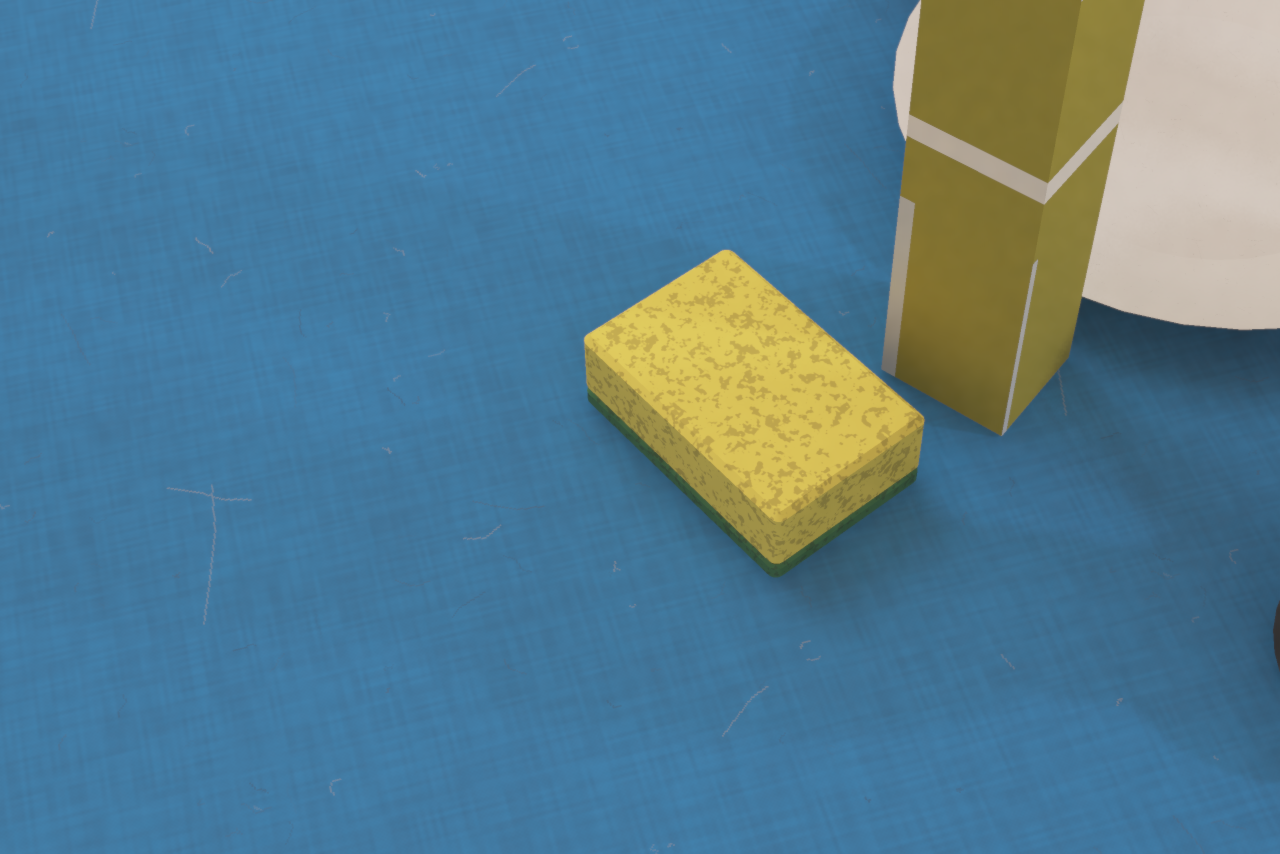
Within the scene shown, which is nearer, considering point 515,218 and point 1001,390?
point 1001,390

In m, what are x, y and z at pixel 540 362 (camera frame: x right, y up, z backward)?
(-0.031, 0.020, -0.671)

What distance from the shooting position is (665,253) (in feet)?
2.29

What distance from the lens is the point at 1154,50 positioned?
747 millimetres

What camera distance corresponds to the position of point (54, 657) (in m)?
0.61

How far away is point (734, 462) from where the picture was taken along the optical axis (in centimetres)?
60.7

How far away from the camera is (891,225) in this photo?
704 millimetres

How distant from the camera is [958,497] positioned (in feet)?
2.09

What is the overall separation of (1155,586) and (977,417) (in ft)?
0.24

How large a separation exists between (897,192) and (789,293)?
5.8 centimetres

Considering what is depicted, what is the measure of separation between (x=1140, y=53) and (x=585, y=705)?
31.7 centimetres

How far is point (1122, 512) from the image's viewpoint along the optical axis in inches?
24.86

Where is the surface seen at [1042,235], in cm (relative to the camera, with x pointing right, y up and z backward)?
(10.8, 5.2, -58.3)

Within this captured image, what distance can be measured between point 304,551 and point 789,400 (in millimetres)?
147

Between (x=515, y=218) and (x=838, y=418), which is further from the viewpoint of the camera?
(x=515, y=218)

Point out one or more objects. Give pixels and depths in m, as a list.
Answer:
- sponge [753,411]: 0.619 m

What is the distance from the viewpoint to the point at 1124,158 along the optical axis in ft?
2.35

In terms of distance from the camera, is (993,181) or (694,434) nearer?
(993,181)
